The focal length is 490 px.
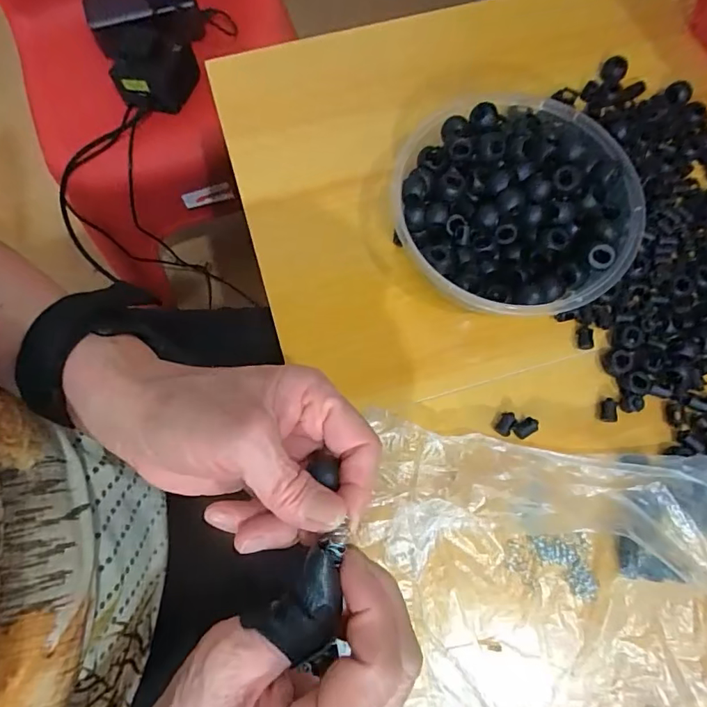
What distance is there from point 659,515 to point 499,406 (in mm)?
101

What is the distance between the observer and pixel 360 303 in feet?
1.073

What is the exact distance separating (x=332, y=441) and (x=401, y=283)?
151mm

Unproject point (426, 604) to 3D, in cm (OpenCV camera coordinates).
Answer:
(4.1, 14.1, 27.7)

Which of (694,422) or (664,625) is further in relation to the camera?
(694,422)

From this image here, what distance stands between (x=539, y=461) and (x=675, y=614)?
0.365 feet

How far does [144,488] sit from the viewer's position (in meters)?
0.327

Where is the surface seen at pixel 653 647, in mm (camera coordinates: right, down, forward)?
(166, 163, 273)

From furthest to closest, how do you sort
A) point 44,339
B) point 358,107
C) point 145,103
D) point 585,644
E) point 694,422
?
1. point 145,103
2. point 358,107
3. point 694,422
4. point 585,644
5. point 44,339

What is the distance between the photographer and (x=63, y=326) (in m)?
0.220

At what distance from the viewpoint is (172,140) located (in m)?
0.580

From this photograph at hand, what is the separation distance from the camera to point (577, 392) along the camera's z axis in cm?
31.2

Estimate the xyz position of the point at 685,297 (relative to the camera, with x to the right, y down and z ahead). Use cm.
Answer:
(21.8, -3.7, 32.2)

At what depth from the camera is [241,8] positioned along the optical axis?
0.695 meters

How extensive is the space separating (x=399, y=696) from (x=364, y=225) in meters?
0.273

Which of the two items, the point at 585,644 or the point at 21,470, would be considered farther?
the point at 585,644

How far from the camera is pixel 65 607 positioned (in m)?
0.232

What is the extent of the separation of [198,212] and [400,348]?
0.447m

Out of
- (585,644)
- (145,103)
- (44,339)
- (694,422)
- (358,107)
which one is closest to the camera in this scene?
(44,339)

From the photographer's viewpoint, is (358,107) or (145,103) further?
(145,103)

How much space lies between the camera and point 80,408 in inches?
8.34

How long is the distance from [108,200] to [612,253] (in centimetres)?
57.2

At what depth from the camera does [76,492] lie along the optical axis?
0.266 metres
